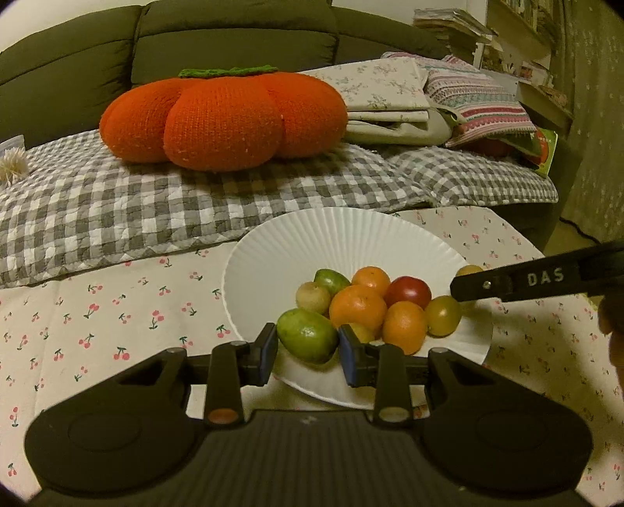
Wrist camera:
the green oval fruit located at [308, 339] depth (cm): 14.3
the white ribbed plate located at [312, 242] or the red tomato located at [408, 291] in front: red tomato
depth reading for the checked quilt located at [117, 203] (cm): 25.7
